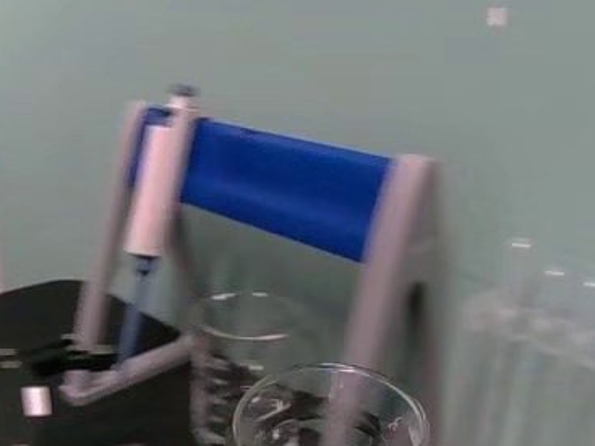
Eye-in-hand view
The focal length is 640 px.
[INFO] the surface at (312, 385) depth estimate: 161 mm
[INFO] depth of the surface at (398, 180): 392 mm
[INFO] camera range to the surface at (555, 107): 416 mm
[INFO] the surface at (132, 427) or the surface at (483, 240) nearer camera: The surface at (483, 240)
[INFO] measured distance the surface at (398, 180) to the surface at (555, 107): 118 mm
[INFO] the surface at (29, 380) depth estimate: 370 mm
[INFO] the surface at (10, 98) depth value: 926 mm
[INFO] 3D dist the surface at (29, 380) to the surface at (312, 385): 269 mm
